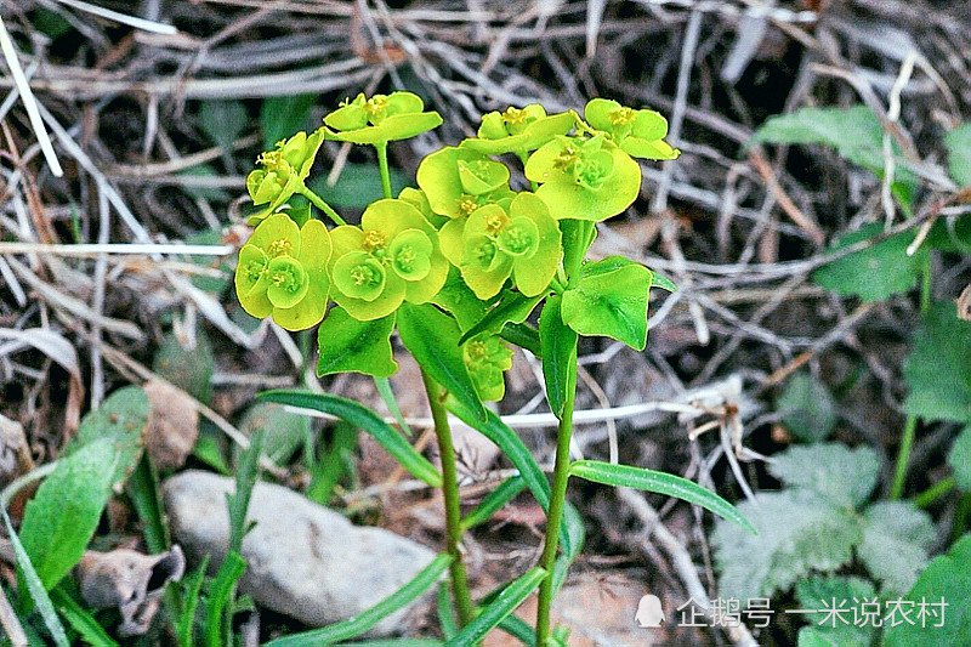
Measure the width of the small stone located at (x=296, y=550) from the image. About 0.034 m.
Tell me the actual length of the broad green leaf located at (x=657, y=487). About 0.045 m.
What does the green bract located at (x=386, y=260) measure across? About 0.026 m.
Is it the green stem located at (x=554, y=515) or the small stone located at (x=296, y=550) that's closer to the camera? The green stem.
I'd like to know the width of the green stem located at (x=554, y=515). About 0.003 m.
